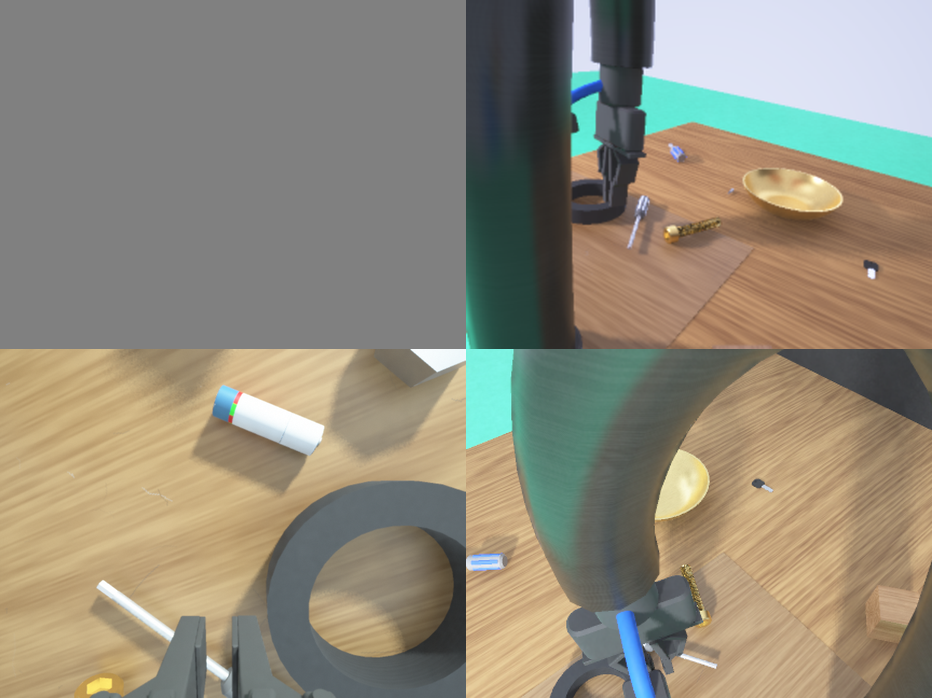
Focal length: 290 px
In this picture, how far from the camera is the battery seen at column 267, row 420 in cm? Tell me briefly.

Around 12.7 cm.

For this image, determine the depth of the screwdriver seen at column 165, row 633. I need it in cm. Answer in a sentence.

I'd say 15.0 cm.

How far does the spot at column 182, row 551 lie from the point of view of this shot in cm? Answer in a sentence.

The camera is 15.4 cm from the spot at column 182, row 551.

